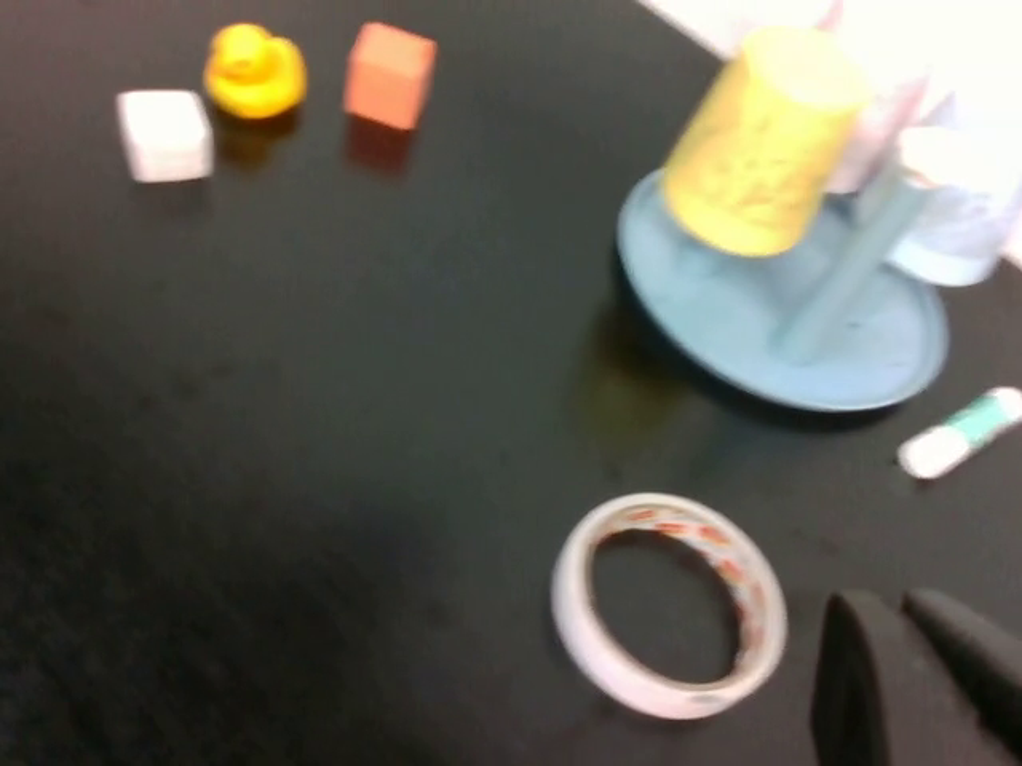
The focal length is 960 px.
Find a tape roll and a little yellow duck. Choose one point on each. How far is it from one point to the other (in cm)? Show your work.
Tape roll: pixel (682, 519), depth ≈ 40.9 cm
Little yellow duck: pixel (253, 67), depth ≈ 48.6 cm
Gap in the image plane ≈ 29.5 cm
Depth gap = 48.6 − 40.9 = 7.7 cm
Straight-line distance = √(gap in the image plane² + depth gap²) = √(29.5² + 7.7²) = 30.5 cm
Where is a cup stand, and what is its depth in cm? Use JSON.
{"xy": [740, 315], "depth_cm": 50.3}
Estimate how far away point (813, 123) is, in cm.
39.7
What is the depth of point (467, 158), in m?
0.523
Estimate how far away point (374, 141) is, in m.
0.513
